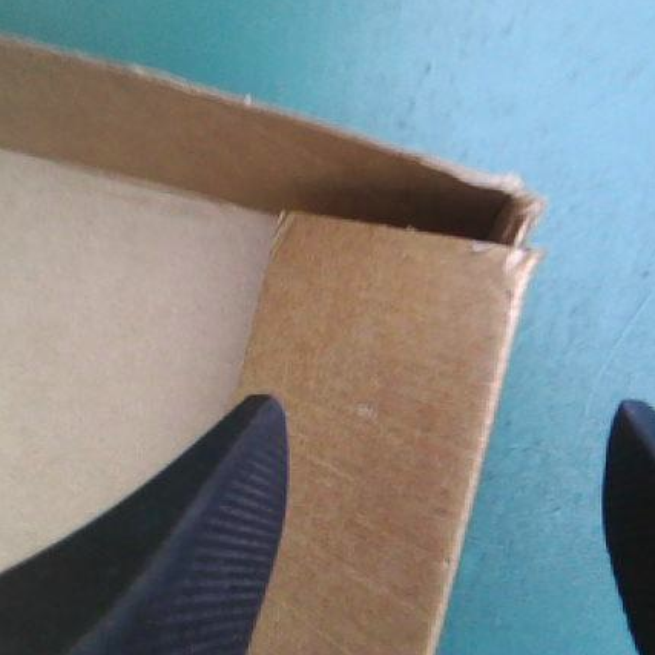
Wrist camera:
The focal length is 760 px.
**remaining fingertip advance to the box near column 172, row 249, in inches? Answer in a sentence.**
To be level with the box near column 172, row 249, the gripper must still advance 6.1 inches.

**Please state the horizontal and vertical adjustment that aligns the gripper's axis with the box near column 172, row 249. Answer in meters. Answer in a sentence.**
The alignment correction needed for the box near column 172, row 249 in the gripper frame is 0.098 meters left and 0.023 meters down.

